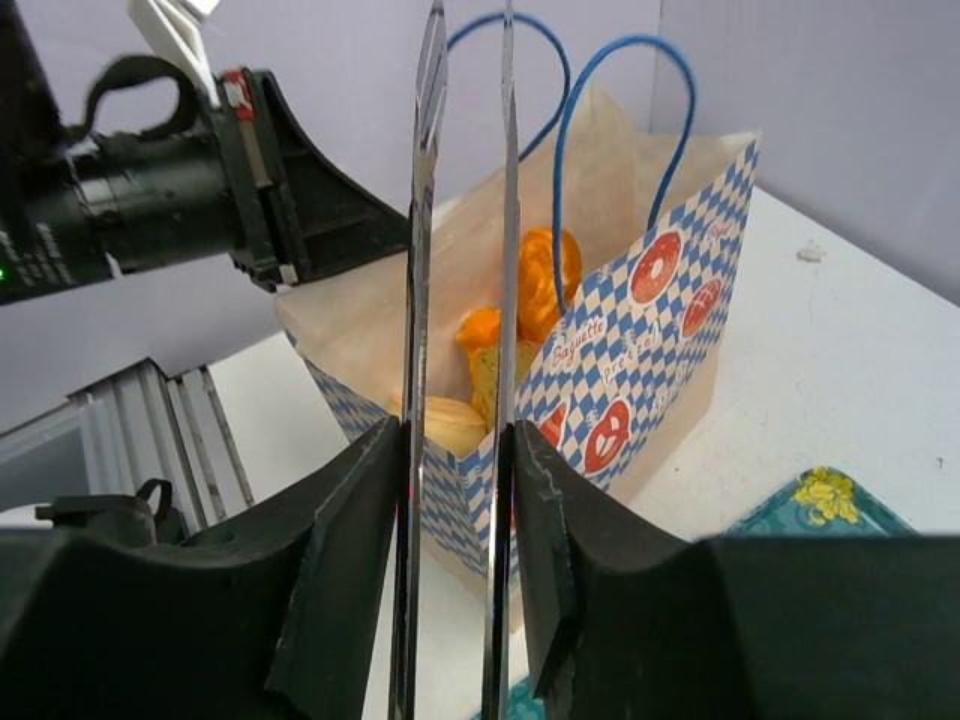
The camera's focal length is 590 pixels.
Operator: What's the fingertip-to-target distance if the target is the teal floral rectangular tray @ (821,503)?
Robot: 18in from the fingertips.
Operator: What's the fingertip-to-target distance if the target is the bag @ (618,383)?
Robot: 9in from the fingertips.
